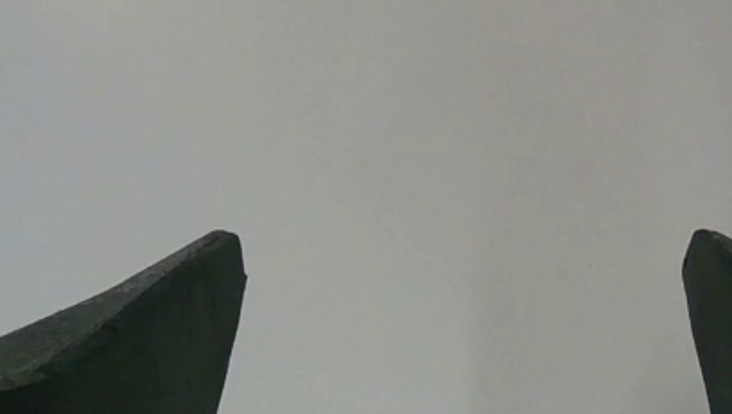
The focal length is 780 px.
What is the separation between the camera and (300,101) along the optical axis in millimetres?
321

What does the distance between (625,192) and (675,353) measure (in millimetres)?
68

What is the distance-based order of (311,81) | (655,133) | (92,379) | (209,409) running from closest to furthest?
(92,379), (209,409), (655,133), (311,81)

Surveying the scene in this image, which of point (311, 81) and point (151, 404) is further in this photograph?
point (311, 81)

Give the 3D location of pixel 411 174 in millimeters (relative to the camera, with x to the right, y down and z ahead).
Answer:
(20, -13, 315)

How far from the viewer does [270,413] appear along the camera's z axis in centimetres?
32.7

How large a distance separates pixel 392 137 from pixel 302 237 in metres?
0.06

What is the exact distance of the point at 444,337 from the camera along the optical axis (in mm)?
315

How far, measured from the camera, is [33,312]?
0.34m

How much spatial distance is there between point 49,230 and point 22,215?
1.3cm

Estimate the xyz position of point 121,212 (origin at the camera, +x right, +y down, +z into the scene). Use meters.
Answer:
(-0.098, 0.002, 0.333)

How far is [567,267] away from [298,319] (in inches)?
4.36

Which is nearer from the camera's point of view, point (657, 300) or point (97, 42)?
point (657, 300)

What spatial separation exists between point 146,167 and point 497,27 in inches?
6.10

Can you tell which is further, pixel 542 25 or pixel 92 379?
pixel 542 25

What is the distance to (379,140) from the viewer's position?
31.7 cm

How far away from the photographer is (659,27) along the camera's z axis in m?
0.30

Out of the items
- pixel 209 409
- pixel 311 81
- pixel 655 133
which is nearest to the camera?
pixel 209 409

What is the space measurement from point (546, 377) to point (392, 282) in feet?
0.24

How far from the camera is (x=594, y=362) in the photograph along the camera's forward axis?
1.005ft

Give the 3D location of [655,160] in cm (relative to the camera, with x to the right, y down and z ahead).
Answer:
(11.7, -1.9, 30.0)

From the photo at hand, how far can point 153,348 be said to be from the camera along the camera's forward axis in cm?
11.1

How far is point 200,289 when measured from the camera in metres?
0.13
